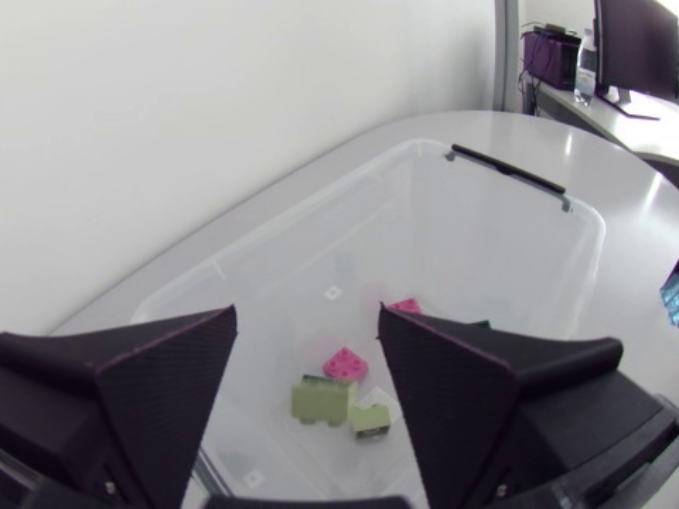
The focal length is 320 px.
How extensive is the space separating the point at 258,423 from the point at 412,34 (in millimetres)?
894

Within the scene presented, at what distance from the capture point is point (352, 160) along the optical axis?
614mm

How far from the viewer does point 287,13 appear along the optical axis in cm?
43.4

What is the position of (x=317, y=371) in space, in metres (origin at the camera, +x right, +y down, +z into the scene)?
(-0.020, 0.116, 0.304)

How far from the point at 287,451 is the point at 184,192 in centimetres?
40.6

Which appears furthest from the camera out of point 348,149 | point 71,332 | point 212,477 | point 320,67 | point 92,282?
point 348,149

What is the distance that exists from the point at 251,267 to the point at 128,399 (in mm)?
164

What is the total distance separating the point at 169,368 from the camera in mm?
56

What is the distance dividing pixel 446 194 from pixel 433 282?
0.374ft

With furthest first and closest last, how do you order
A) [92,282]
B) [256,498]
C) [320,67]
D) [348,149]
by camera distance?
[348,149], [320,67], [92,282], [256,498]

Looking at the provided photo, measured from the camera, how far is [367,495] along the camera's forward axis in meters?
0.218

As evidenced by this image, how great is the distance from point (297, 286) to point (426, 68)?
0.843 metres

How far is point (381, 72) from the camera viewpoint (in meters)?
0.672

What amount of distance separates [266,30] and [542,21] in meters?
1.913

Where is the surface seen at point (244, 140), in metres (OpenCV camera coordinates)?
(-0.161, -0.193, 0.503)

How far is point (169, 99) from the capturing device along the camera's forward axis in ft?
1.228

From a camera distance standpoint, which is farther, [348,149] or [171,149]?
[348,149]

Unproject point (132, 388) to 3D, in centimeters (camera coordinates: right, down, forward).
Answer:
(-3.5, 2.4, 4.4)

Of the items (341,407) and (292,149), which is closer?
(341,407)

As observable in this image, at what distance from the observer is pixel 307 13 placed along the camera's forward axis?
1.513 ft

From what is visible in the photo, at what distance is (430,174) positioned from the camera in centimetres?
27.8

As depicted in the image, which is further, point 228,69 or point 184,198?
point 184,198

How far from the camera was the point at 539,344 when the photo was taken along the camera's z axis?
56 millimetres
